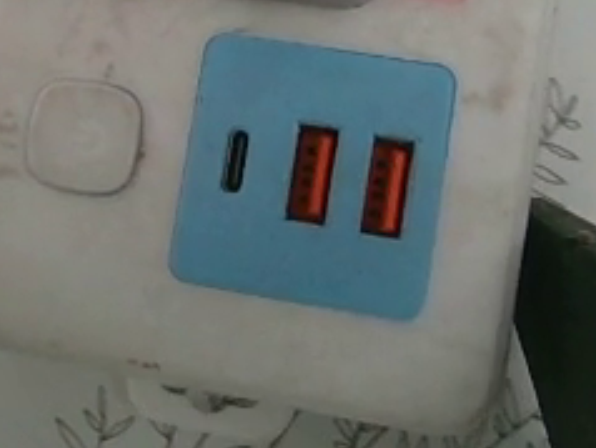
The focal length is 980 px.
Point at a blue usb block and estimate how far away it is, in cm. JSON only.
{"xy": [316, 148], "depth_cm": 11.9}
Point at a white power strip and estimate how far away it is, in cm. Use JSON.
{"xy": [78, 148], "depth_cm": 12.4}
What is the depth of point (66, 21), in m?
0.126
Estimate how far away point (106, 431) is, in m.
0.161
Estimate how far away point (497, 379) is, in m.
0.117
